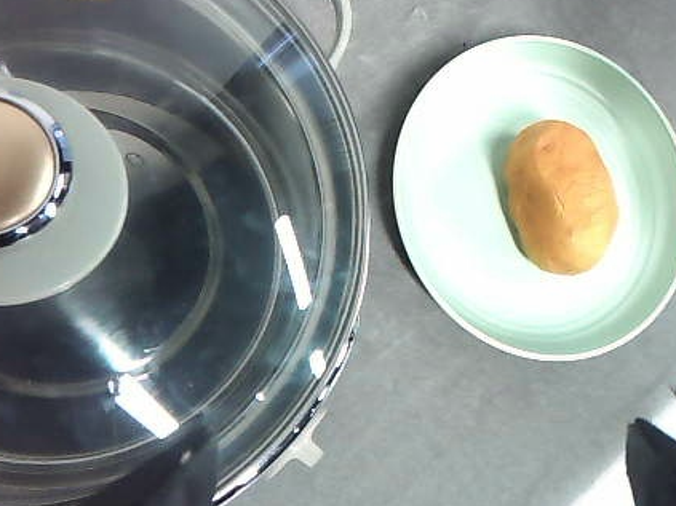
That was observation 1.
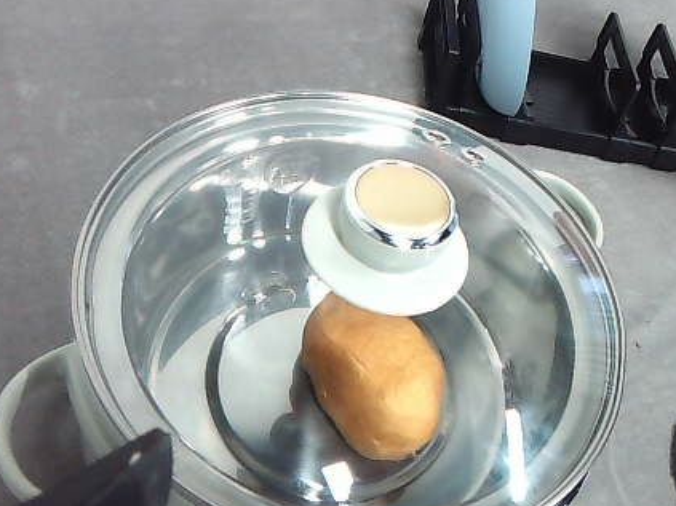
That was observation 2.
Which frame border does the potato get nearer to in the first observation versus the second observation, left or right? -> Right.
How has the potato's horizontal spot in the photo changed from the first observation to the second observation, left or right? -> Left.
